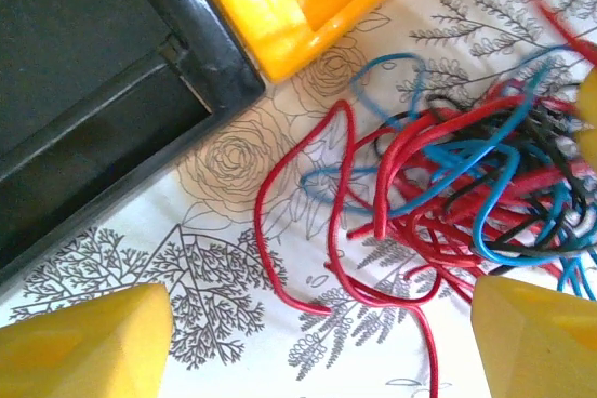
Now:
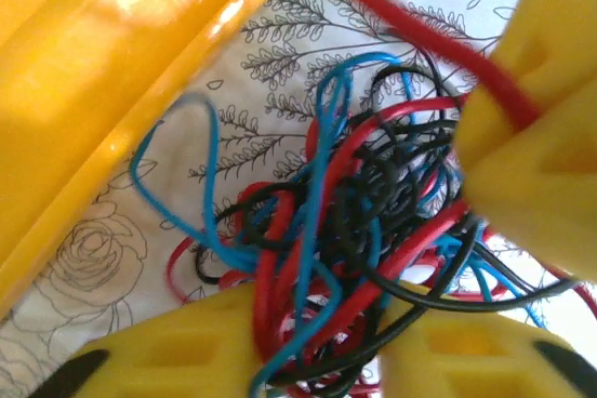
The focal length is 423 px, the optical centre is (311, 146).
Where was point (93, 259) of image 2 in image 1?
[332, 75]
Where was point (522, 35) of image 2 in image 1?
moved
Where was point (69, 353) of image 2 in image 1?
[301, 136]
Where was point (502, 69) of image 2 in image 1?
moved
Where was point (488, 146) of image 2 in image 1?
moved
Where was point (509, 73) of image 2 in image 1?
moved
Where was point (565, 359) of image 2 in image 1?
on the gripper
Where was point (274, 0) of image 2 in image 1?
out of view
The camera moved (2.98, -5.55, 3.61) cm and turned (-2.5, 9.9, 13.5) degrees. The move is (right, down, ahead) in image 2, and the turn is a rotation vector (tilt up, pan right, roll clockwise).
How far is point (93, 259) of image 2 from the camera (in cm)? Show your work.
Same point in image 1: (332, 75)
Lens distortion: small
Corrected for the turn = (332, 75) rotated by (2.5, -9.9, -13.5) degrees = (239, 61)
Disparity in y = 61 − 259 = -198 px
Pixels from centre = 61 − 146 = -85 px
Depth = (focal length × move down − pixels from centre × move ahead) ÷ disparity = (423 × (-5.55) − (-85) × 3.61) ÷ (-198) = (-2347.65 − (-306.85)) ÷ (-198) = -2040.8 ÷ (-198) = 10.3 cm
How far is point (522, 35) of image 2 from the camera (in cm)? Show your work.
Same point in image 1: it moved, so can't triangulate
Estimated depth ≈ 4.8 cm
